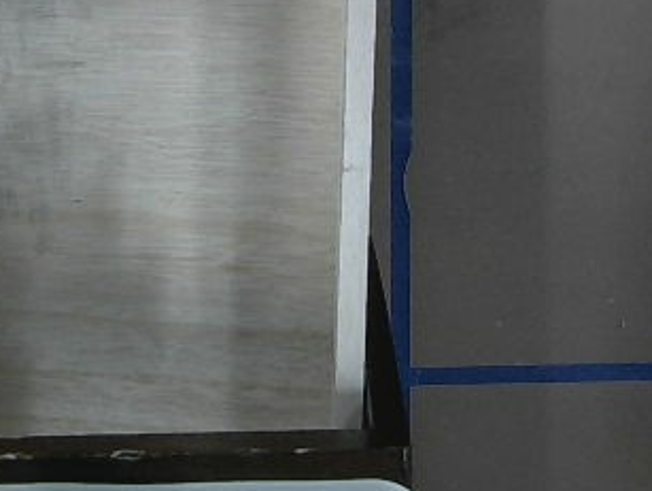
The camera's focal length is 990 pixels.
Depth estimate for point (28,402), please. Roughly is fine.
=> The camera sees point (28,402) at a depth of 0.39 m.
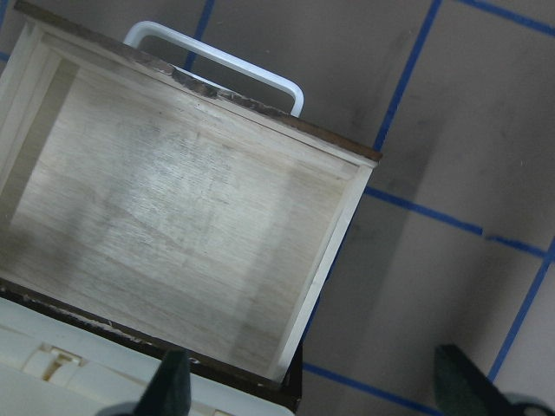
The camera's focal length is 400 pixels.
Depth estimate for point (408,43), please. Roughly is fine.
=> The camera sees point (408,43) at a depth of 0.46 m.
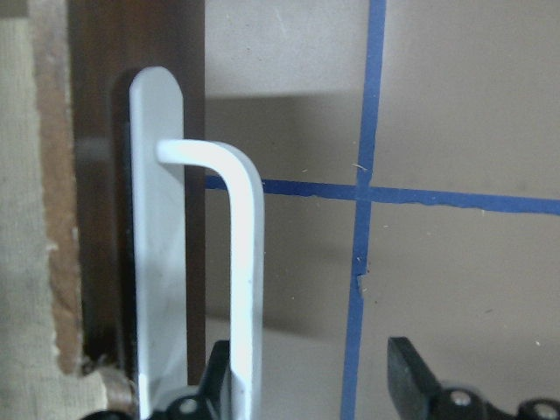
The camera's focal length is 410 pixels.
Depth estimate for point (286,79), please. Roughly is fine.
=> The camera sees point (286,79) at a depth of 0.27 m.
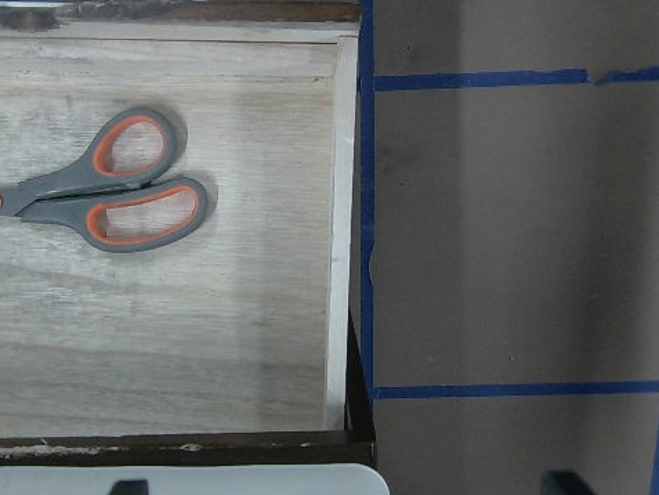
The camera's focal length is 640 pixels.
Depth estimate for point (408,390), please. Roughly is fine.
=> The camera sees point (408,390) at a depth of 0.51 m.
